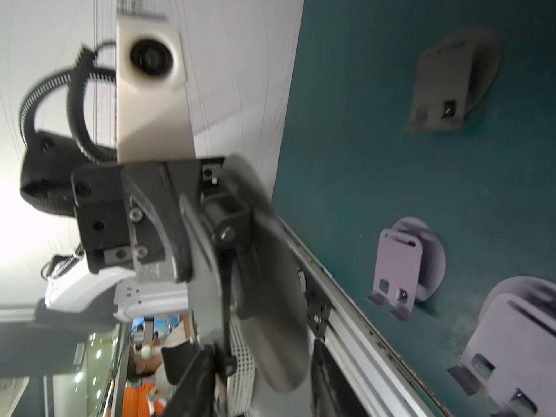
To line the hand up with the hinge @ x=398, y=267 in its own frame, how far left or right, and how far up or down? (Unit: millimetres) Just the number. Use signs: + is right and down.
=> [147, 108]
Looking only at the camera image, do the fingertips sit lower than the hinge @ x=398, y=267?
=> yes
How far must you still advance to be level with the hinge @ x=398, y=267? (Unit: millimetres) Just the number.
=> 181
